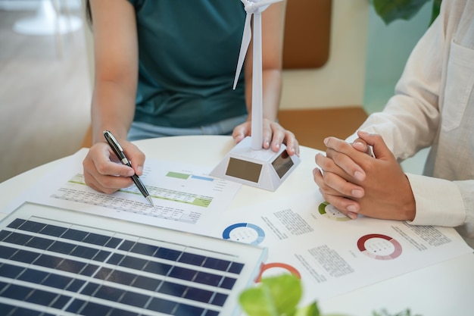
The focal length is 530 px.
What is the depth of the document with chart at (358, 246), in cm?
78.9
